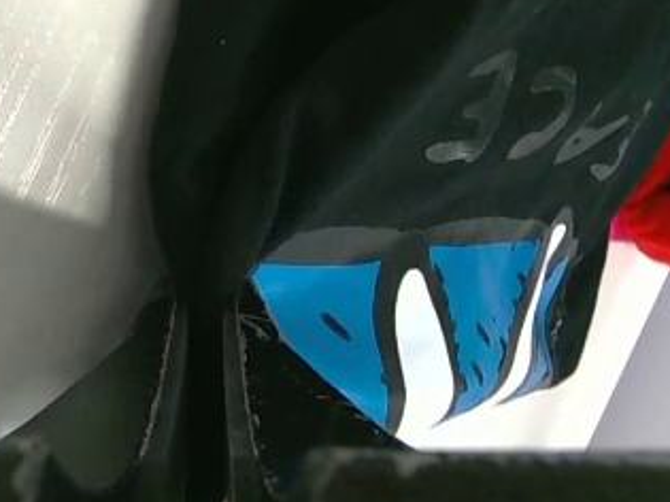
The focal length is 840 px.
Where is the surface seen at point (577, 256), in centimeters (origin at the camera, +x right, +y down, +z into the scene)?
(7.7, 0.1, 28.4)

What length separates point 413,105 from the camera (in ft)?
0.467

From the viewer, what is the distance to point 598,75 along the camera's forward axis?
212mm

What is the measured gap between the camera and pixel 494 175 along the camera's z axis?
20.0 centimetres

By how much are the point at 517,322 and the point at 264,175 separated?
13.4cm

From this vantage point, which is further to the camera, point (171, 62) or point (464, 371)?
point (464, 371)

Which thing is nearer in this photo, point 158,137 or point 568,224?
point 158,137

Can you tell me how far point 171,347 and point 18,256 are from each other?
1.05 inches

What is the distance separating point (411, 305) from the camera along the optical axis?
0.635ft

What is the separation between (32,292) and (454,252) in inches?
4.49

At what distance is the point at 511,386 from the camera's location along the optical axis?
0.249m

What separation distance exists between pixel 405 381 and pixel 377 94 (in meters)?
0.078

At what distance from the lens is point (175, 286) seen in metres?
0.131

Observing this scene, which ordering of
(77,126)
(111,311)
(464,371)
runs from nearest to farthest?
(77,126) < (111,311) < (464,371)

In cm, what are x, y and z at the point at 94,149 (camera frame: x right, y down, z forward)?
(-3.4, -1.4, 11.6)

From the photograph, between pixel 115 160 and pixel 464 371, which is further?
pixel 464 371

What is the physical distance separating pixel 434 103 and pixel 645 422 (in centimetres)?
80.8

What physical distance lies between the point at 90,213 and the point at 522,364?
0.164 meters

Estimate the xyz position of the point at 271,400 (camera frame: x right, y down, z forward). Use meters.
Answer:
(-0.007, 0.016, 0.090)

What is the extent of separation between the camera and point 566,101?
0.679 ft

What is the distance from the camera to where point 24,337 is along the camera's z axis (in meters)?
0.119

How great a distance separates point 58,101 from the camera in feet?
0.349

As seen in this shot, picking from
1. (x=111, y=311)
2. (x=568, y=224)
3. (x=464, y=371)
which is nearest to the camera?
(x=111, y=311)
